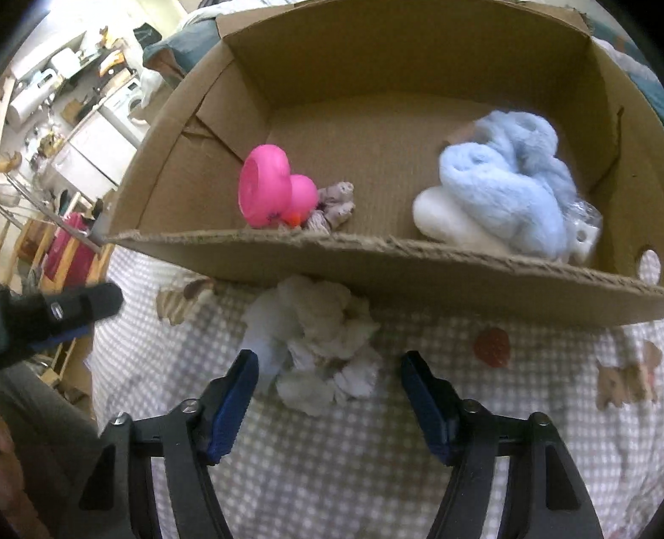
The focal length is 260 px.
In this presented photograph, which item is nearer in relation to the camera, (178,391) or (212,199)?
(178,391)

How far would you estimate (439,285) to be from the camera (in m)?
0.069

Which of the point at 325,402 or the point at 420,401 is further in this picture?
the point at 325,402

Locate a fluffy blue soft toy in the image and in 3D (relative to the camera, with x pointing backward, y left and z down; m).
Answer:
[506,193], at (-0.090, -0.074, -0.034)

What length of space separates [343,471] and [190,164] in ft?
0.644

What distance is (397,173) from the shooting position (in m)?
0.162

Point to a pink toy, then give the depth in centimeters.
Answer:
(272, 193), 12.4 centimeters

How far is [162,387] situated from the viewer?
0.122 m

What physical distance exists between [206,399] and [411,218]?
0.140 metres

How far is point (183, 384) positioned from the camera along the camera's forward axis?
5.05 inches

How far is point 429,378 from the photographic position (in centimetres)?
8.8

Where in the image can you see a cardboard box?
(374, 258)

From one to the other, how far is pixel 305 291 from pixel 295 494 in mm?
98

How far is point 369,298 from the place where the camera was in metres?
0.127

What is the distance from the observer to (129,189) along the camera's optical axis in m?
0.105

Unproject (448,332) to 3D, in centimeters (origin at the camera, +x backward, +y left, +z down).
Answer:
(-11.9, -5.9, 3.1)

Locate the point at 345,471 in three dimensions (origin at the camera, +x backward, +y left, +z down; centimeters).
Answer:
(-9.3, -0.6, 9.2)

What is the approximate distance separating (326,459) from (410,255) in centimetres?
10.6

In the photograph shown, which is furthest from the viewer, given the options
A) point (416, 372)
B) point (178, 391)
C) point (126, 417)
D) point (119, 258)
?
point (119, 258)

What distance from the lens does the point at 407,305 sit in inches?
5.05
